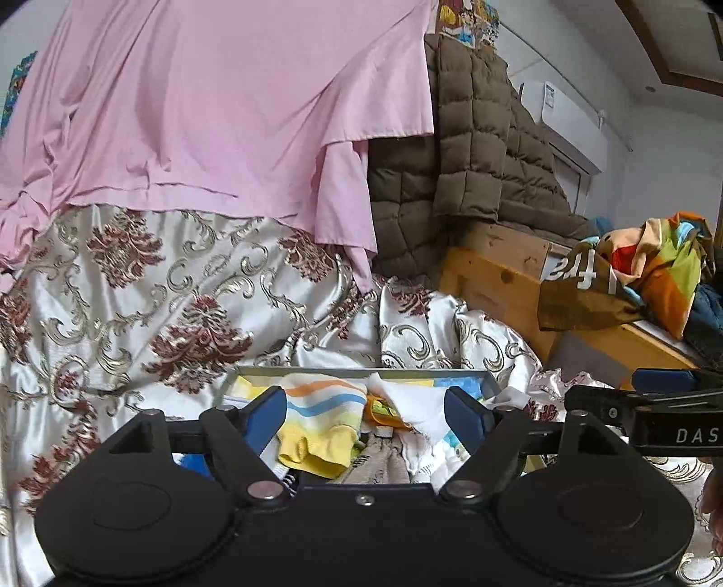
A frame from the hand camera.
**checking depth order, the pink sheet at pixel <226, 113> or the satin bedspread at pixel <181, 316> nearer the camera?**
The satin bedspread.

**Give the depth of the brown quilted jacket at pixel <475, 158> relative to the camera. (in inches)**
About 23.2 in.

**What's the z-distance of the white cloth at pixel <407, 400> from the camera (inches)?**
About 12.2 in.

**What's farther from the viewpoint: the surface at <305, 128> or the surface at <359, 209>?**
The surface at <305, 128>.

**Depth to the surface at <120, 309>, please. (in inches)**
About 16.0 in.

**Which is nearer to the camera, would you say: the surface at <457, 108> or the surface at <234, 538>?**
The surface at <234, 538>.

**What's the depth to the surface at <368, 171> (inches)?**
About 29.4 in.

